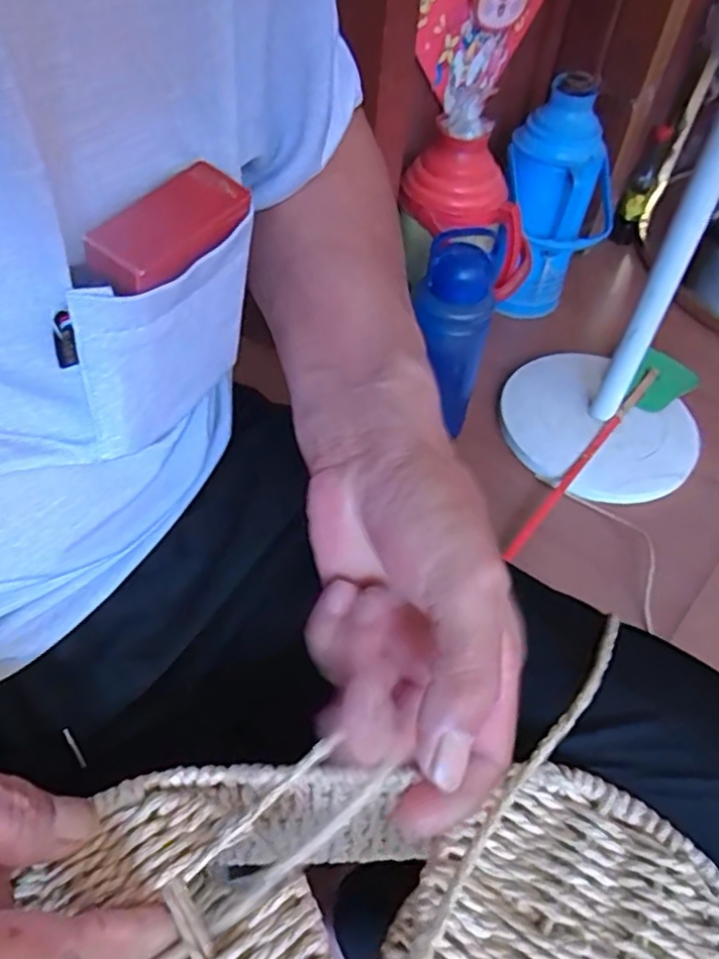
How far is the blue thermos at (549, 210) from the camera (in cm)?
110.1
